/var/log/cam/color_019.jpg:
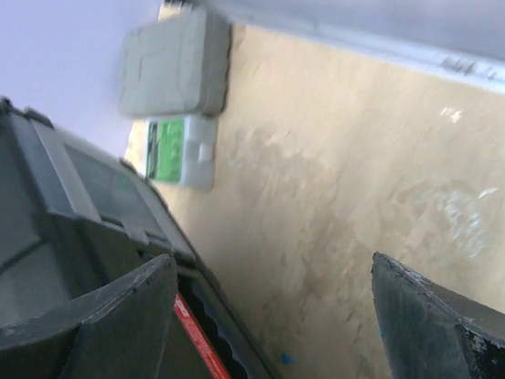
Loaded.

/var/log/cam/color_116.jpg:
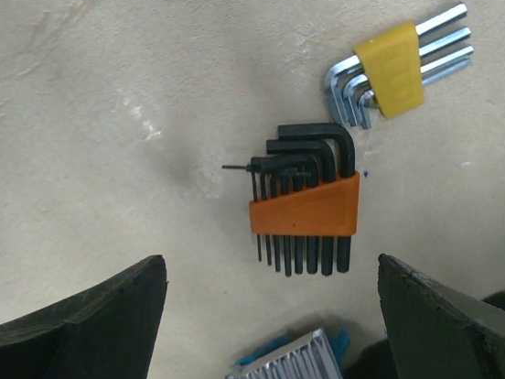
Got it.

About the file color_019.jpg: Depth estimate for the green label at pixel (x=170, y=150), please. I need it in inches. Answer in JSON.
{"result_in": 20.0}
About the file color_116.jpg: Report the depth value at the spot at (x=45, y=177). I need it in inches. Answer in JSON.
{"result_in": 7.0}
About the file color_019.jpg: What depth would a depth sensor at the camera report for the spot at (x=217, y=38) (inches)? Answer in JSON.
{"result_in": 18.3}
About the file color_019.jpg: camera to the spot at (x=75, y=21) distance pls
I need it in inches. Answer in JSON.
{"result_in": 21.5}
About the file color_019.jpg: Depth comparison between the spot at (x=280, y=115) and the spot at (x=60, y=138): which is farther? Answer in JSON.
{"result": "spot at (x=280, y=115)"}
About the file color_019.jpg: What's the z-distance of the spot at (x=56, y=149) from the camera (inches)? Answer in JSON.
{"result_in": 11.0}
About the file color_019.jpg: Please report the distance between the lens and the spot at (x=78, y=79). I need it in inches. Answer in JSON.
{"result_in": 22.8}
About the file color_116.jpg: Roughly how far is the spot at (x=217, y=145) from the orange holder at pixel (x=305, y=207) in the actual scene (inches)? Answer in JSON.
{"result_in": 1.8}
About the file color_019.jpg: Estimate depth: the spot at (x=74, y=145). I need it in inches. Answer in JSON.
{"result_in": 12.2}
